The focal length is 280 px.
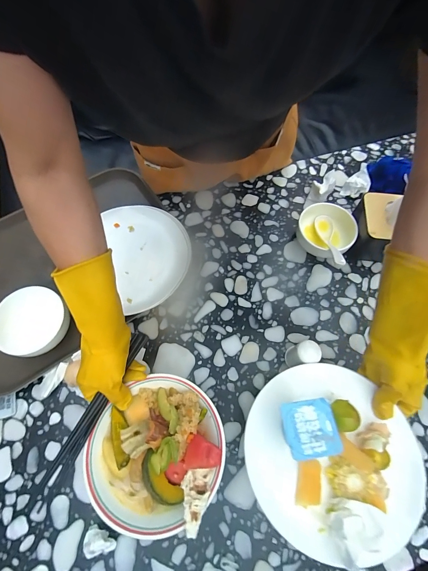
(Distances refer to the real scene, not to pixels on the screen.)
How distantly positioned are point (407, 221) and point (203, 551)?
50.5 cm

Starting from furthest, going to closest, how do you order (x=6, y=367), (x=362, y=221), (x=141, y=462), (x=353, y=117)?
(x=353, y=117) → (x=362, y=221) → (x=6, y=367) → (x=141, y=462)

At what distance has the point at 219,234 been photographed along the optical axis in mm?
604

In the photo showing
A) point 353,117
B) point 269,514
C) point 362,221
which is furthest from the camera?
point 353,117

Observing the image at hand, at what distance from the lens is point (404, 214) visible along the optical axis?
0.309m

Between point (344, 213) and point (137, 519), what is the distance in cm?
62.8

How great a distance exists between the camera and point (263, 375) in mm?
487

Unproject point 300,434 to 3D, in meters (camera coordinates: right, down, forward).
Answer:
(0.106, 0.183, 0.340)

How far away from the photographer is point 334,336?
0.511m

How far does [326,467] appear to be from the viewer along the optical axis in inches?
14.34

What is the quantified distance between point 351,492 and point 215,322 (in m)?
0.309

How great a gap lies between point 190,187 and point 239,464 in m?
0.510

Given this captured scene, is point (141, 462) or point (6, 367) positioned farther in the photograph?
point (6, 367)

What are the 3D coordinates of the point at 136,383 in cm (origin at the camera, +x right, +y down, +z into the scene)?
(-11.8, 14.8, 41.9)

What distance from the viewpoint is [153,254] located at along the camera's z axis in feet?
1.769

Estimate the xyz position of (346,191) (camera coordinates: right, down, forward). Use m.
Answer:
(0.304, -0.215, 0.634)

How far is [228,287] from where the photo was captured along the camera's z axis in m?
0.553

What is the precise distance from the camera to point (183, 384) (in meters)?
0.424

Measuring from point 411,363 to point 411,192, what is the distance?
0.670ft

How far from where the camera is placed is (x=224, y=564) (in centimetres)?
38.3

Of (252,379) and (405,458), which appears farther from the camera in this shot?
(252,379)

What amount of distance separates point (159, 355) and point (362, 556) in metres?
0.368

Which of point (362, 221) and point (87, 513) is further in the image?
point (362, 221)
